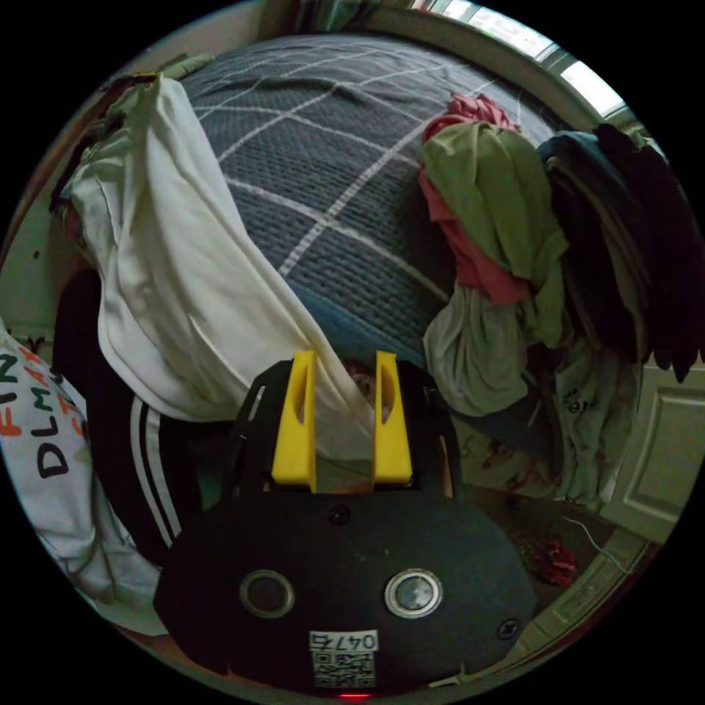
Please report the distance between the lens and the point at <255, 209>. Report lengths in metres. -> 0.163 m
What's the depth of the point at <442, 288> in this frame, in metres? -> 0.188 m
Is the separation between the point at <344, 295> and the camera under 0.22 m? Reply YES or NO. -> YES
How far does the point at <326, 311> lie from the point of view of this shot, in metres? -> 0.171 m
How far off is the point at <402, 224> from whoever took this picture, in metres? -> 0.183 m
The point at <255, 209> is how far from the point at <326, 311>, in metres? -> 0.134 m
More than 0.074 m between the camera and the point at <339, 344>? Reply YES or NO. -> YES
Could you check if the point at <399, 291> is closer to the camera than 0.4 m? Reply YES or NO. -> YES
